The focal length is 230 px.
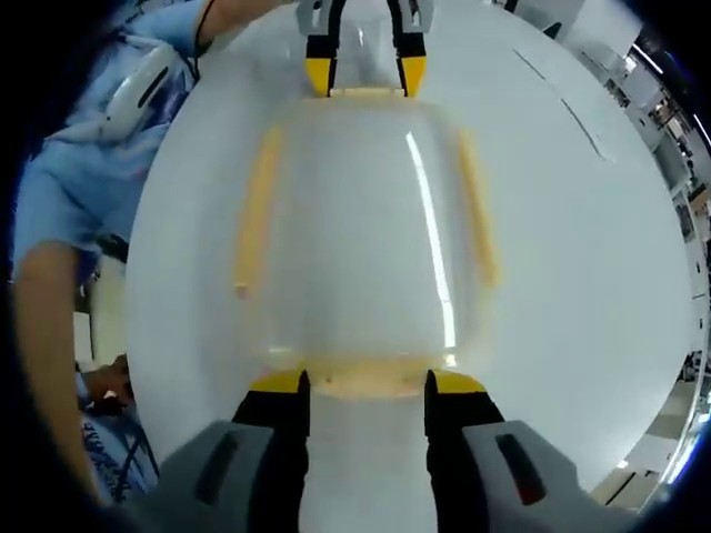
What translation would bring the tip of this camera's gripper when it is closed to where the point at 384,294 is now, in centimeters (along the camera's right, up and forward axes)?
(-0.2, 4.2, 0.1)

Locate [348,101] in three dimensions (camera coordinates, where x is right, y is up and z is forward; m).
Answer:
(-0.018, 0.146, 0.163)

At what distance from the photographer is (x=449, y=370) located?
0.395ft

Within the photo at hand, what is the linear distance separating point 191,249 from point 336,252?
11.0 centimetres

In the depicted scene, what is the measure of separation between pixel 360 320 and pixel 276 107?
0.198 meters

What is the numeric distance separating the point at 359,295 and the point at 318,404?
68 millimetres

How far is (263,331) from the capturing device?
0.405 feet

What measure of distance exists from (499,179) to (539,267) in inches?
2.82

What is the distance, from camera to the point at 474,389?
0.082 m

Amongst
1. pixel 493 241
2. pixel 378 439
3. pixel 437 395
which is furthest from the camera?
pixel 493 241

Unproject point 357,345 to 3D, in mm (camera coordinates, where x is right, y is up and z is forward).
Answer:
(-6, -41, 123)

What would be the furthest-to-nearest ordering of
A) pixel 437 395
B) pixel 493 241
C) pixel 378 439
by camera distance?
pixel 493 241 → pixel 378 439 → pixel 437 395

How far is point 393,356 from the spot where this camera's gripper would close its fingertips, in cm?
1.0

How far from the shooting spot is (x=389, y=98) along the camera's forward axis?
0.164 m

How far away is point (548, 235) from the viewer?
139 millimetres

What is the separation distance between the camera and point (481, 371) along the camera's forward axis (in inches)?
4.72

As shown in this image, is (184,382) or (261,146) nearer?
(184,382)

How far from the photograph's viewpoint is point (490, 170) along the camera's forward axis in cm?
15.0

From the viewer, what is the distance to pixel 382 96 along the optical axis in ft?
0.533

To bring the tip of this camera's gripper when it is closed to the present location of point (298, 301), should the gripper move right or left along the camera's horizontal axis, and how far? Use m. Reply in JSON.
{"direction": "left", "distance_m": 0.051}

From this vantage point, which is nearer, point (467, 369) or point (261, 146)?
point (467, 369)

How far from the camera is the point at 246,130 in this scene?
0.516ft

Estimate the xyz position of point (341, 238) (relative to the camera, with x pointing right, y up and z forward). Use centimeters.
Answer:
(-1.6, 1.9, 13.6)

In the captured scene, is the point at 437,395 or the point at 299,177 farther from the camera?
the point at 299,177

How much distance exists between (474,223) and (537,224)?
0.190ft

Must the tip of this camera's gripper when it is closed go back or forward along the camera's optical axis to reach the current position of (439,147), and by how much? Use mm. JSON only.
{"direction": "forward", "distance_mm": 25}

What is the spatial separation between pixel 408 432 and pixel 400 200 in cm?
14.2
